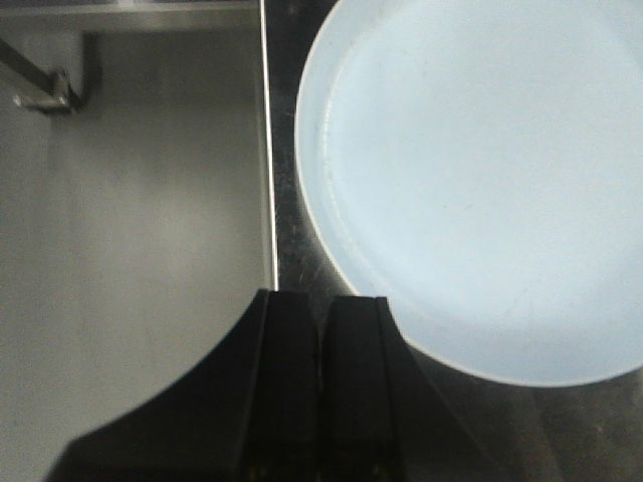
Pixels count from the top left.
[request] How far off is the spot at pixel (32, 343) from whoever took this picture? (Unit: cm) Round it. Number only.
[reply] 96
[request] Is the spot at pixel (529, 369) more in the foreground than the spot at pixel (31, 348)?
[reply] Yes.
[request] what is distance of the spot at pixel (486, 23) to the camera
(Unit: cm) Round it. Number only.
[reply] 22
